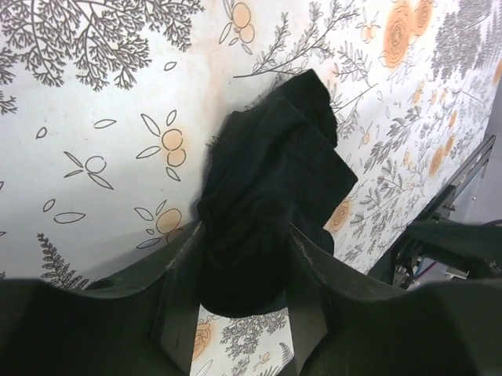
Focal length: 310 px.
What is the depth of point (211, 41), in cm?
12.5
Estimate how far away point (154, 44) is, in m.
0.110
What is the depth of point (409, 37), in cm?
23.8
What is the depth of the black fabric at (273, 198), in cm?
15.4
